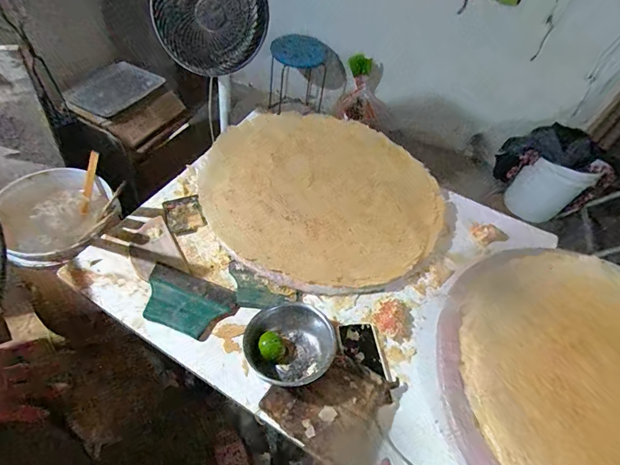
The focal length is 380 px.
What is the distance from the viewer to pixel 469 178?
2282mm

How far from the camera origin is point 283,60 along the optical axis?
2089 millimetres

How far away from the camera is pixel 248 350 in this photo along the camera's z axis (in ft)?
2.207

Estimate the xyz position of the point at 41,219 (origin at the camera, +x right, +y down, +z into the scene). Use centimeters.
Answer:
(-70.4, -3.4, 94.0)

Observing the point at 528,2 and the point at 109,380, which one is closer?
the point at 109,380

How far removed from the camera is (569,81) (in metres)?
1.860

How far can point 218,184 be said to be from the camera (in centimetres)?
96.8

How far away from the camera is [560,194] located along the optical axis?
207.7 centimetres

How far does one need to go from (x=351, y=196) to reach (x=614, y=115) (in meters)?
1.615

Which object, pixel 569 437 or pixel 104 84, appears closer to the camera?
pixel 569 437

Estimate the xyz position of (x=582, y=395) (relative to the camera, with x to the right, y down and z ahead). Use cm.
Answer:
(50.4, 30.3, 75.2)

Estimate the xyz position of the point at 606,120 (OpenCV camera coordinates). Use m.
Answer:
(1.379, -0.523, 1.900)

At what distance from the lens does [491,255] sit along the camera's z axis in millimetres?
971

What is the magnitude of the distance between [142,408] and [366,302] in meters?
0.782

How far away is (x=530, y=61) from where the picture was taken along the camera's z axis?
190.2cm

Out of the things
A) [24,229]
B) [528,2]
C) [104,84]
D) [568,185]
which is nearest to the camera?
[24,229]

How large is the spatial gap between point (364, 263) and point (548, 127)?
163.3cm

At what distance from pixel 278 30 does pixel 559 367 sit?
213.9 centimetres

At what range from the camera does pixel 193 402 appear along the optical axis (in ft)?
3.787

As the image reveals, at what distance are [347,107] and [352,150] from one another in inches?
43.12

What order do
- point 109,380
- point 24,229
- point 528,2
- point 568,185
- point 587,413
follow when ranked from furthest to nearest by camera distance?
point 568,185 > point 528,2 > point 109,380 > point 24,229 > point 587,413

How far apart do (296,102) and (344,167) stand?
1440 millimetres

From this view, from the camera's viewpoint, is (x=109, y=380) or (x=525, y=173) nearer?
(x=109, y=380)
